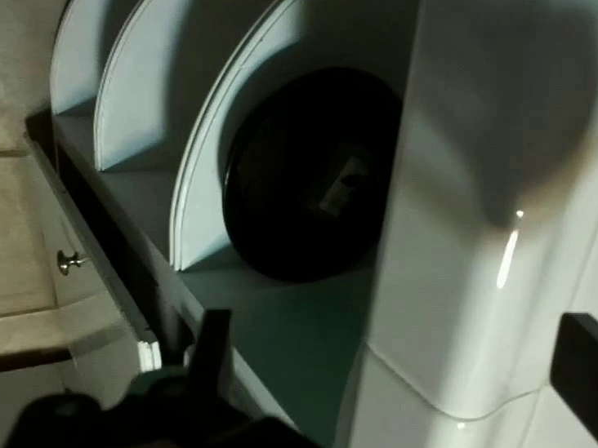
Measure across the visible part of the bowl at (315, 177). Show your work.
Real size ~ 17.3 cm
Edge pixels: (289, 281), (325, 70)
Apparent size = sqrt((325 - 289)**2 + (281 - 70)**2) = 214 px
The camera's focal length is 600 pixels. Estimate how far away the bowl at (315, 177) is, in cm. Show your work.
Distance = focal length * real size / apparent size = 600 * 17.3 / 214 = 48.5 cm
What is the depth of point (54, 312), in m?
1.125
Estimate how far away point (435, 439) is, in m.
0.240
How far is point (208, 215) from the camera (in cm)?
50.4
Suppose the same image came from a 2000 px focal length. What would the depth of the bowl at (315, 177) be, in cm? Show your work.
Distance = focal length * real size / apparent size = 2000 * 17.3 / 214 = 161.7 cm
